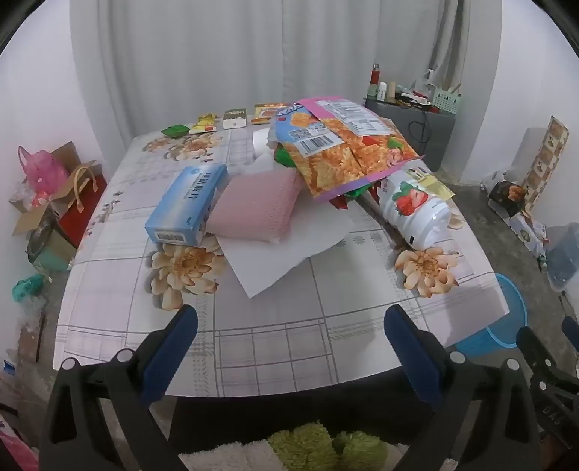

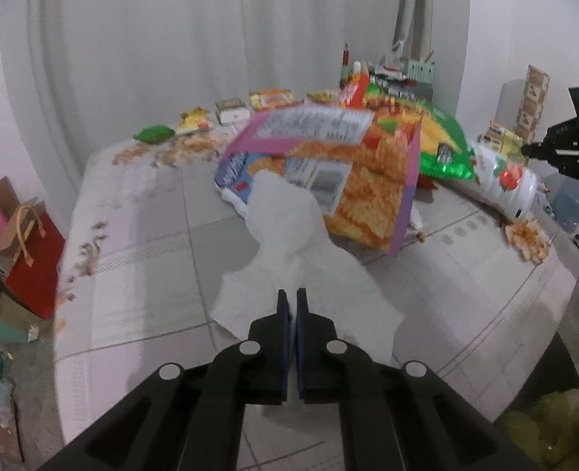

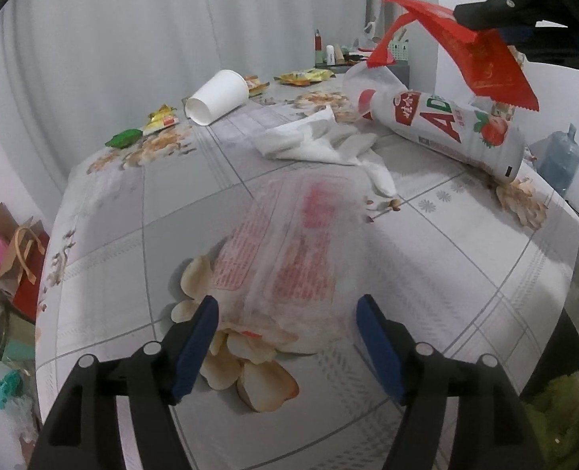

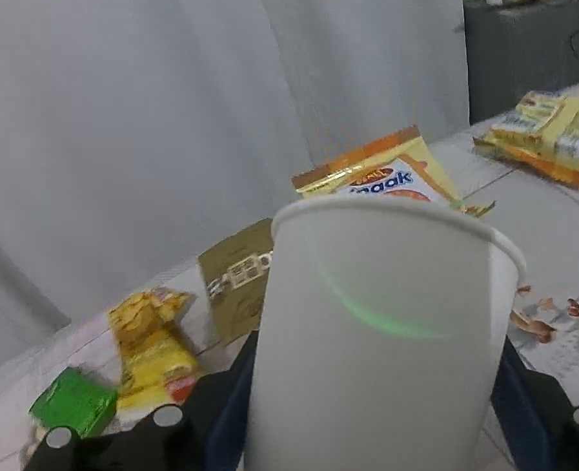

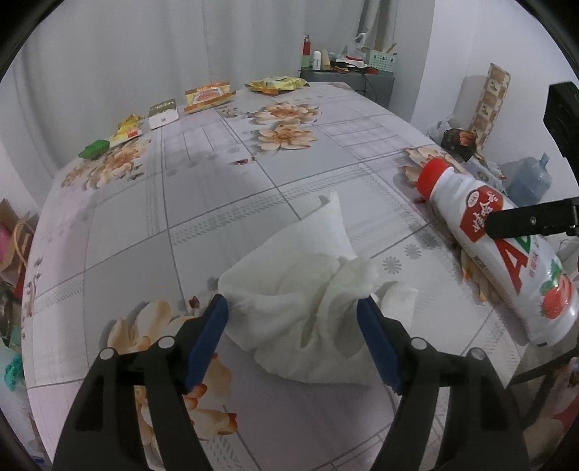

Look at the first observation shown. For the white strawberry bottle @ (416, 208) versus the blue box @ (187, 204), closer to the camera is the white strawberry bottle.
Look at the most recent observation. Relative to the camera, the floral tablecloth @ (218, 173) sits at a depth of 205 millimetres.
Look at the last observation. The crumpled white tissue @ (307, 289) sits 120 millimetres from the camera.
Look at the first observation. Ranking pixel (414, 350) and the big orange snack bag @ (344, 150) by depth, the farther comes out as the big orange snack bag @ (344, 150).
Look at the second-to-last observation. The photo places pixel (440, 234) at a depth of 81 millimetres.
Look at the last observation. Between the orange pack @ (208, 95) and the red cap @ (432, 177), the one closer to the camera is the red cap.
